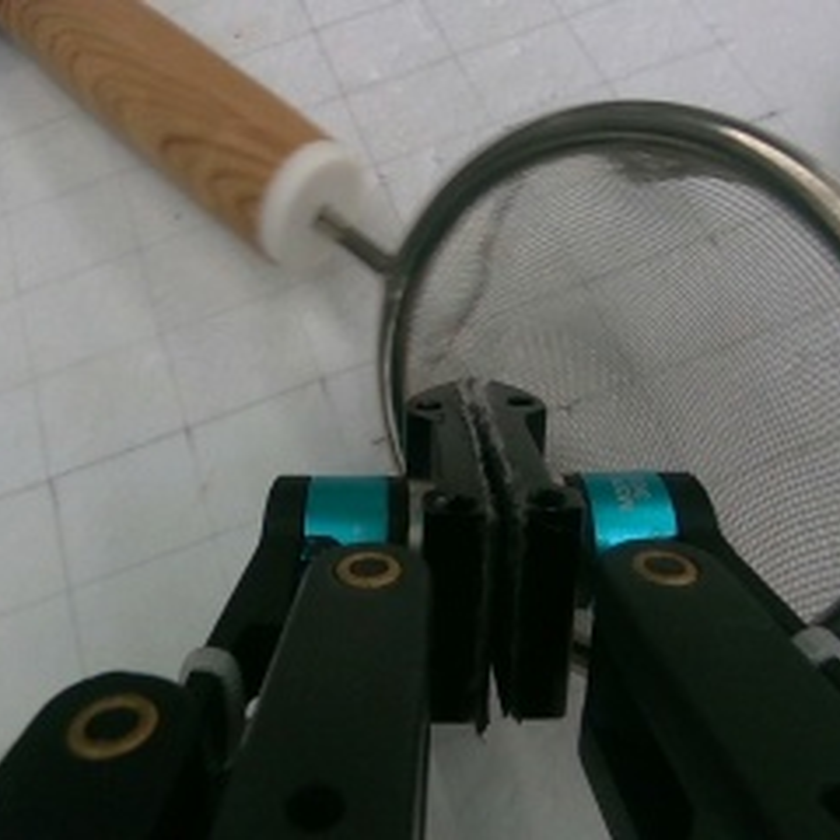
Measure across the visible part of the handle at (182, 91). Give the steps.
Actual size: about 2.1 cm
Edges: (139, 148), (212, 54)
Size in pixels = sqrt((212 - 139)^2 + (148 - 54)^2) = 119 px
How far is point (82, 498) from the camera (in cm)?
12.3
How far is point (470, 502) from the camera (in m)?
0.079
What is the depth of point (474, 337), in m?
0.110
